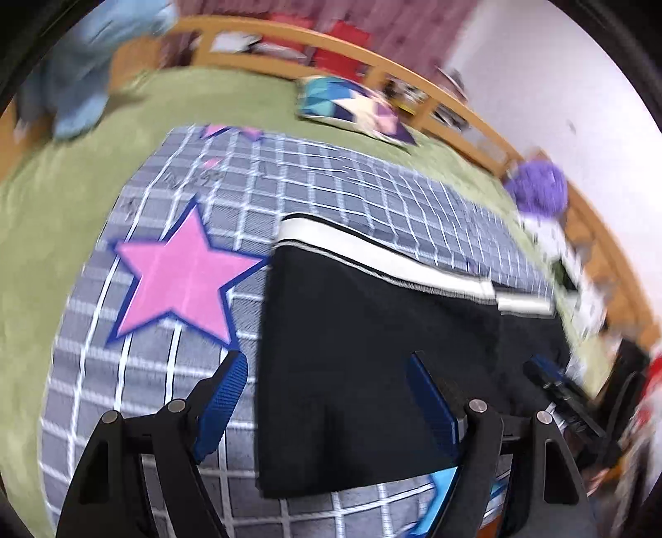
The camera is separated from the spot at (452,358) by 26 centimetres.
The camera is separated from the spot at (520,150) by 115 centimetres.
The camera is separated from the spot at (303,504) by 14 centimetres.
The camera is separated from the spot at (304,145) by 43 centimetres.
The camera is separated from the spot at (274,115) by 51 centimetres.
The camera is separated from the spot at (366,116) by 59 centimetres.
